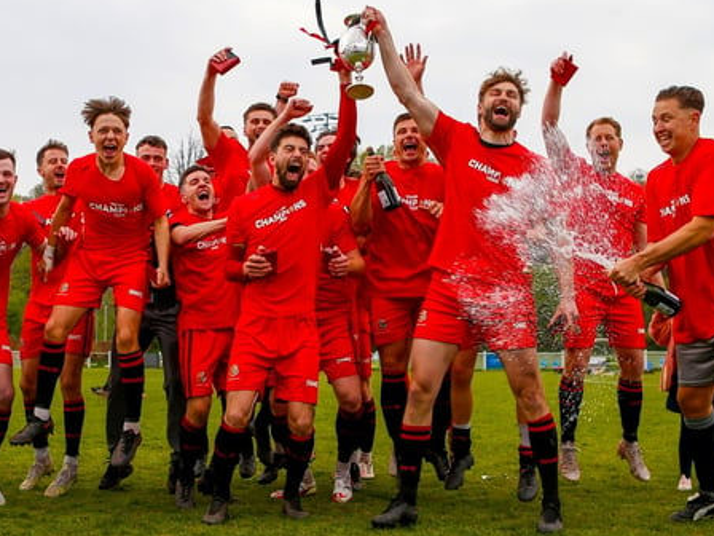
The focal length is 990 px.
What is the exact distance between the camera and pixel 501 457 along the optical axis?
10229 mm

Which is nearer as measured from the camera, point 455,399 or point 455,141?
point 455,141

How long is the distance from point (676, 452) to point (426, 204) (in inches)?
193

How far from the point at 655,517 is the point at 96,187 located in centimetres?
466

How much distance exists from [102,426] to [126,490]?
5557 mm

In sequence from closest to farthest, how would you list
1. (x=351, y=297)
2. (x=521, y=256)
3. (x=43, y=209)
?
(x=521, y=256) < (x=351, y=297) < (x=43, y=209)

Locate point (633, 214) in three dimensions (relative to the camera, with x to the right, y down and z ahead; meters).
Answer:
(2.06, -0.40, 7.63)

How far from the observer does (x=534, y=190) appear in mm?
6247

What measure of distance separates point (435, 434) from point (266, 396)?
4.91 feet

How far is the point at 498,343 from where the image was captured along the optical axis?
6.18 metres

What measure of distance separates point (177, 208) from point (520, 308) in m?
3.24

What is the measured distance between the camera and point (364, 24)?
20.4 feet

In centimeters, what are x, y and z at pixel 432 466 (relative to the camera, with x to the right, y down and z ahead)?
(69, 184, 922)

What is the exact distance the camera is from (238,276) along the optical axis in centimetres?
670

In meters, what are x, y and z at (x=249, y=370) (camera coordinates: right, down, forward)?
(-0.70, 0.67, 6.40)

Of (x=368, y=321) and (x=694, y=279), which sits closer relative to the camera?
(x=694, y=279)

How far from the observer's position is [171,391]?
8164mm

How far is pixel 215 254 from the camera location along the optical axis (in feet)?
25.1

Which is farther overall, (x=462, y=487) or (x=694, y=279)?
(x=462, y=487)

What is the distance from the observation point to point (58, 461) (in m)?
9.50

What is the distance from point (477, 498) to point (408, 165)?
102 inches

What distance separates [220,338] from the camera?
7.27m

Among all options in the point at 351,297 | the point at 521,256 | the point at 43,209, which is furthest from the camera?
the point at 43,209
